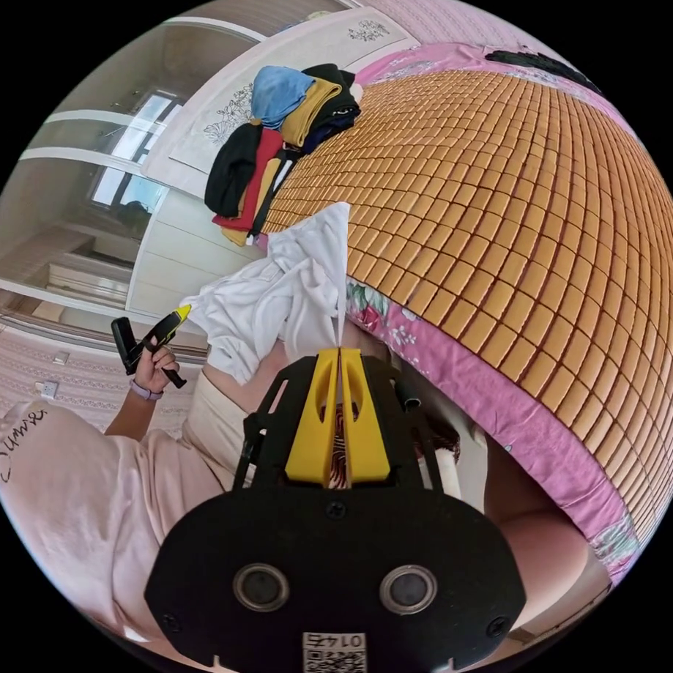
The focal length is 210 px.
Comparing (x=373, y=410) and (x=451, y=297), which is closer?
(x=373, y=410)

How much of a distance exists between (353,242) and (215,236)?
100.7cm

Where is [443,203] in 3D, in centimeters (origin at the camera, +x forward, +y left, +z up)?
(24.0, -15.3, 19.5)

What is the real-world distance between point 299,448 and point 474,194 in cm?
34.5

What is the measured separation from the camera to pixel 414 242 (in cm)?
26.0

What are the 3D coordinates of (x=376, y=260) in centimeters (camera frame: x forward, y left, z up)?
(29.6, -6.0, 11.5)

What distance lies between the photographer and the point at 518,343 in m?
0.157

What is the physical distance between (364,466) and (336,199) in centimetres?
47.9

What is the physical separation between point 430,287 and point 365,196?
0.777ft

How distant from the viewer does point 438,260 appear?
23.3 cm

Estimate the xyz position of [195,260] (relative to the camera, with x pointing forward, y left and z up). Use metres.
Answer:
(0.957, 0.790, 0.437)

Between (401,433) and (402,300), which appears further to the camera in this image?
(402,300)

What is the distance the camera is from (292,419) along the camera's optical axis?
7.3 centimetres

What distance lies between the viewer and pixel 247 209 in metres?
0.604

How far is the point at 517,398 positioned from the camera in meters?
0.152

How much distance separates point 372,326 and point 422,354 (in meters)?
0.083

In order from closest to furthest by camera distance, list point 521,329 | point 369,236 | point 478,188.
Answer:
point 521,329
point 478,188
point 369,236

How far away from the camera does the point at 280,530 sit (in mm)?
36

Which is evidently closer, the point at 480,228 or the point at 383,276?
the point at 480,228

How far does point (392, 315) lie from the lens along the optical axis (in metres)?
0.267

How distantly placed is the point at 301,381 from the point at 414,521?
0.229 feet

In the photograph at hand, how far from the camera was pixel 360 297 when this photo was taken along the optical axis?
31.3 cm

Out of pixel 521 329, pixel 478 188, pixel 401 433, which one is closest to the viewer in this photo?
pixel 401 433
